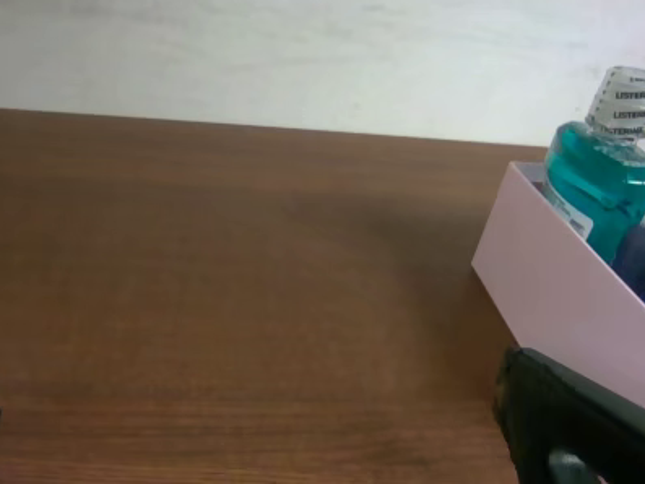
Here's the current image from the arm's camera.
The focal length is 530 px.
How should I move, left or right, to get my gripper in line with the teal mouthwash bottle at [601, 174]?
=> right
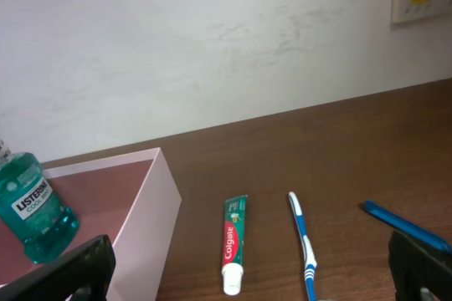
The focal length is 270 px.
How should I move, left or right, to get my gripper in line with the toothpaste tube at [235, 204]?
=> left
